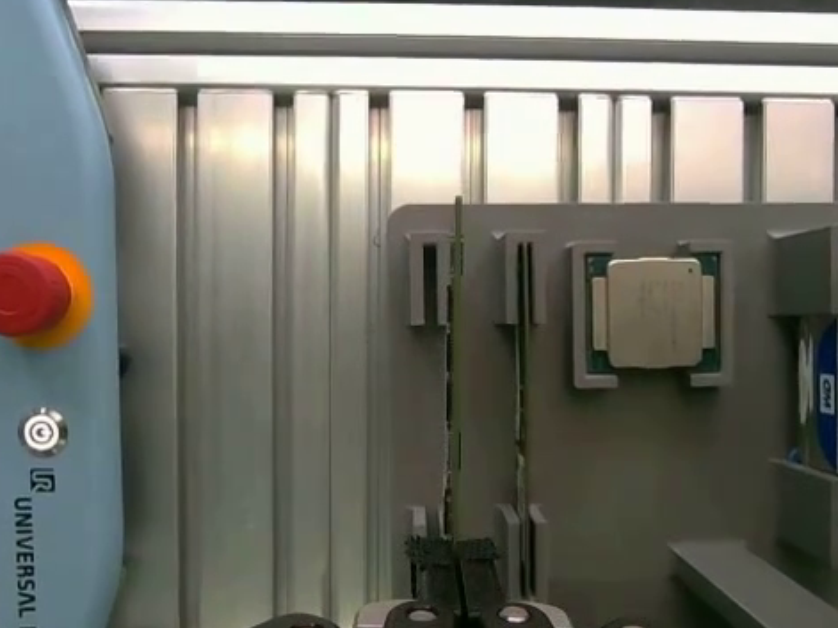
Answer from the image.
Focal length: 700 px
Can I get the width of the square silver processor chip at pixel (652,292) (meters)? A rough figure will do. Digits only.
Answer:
0.04
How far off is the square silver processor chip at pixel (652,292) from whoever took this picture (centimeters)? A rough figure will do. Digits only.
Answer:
27
